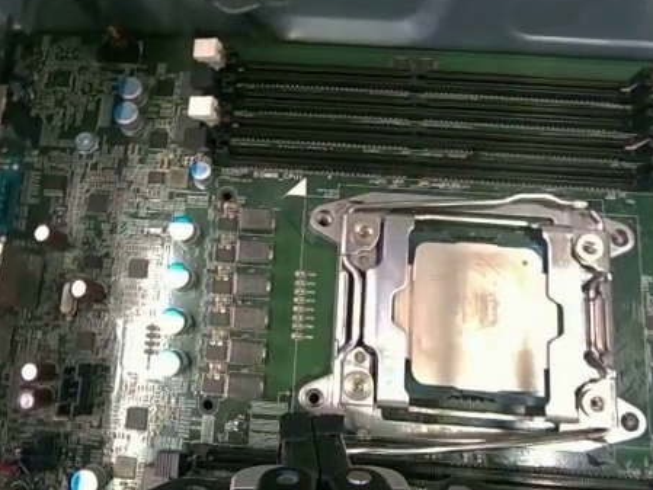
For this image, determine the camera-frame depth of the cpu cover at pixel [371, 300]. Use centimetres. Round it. 18 cm.
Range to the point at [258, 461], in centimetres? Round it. 17 cm.
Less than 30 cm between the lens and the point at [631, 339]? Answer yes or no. Yes.
